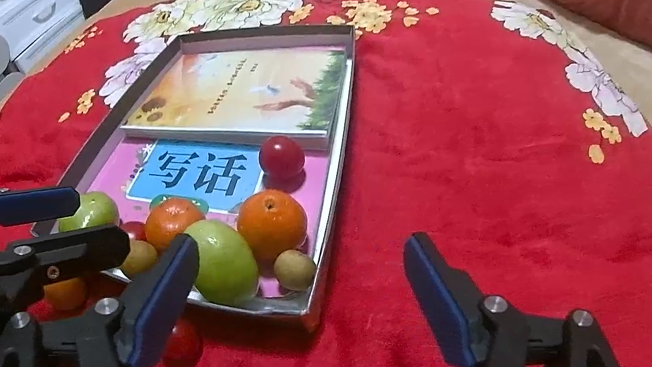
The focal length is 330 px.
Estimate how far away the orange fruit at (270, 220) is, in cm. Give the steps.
Actual span ≈ 3.6 cm
Edges: (253, 195), (289, 248)
Apparent span = sqrt((289 - 253)^2 + (248 - 195)^2) = 64 px
Distance from the camera = focal length * actual span / apparent span = 330 * 3.6 / 64 = 18.6 cm
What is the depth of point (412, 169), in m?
0.227
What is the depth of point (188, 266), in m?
0.097
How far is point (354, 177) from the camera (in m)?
0.231
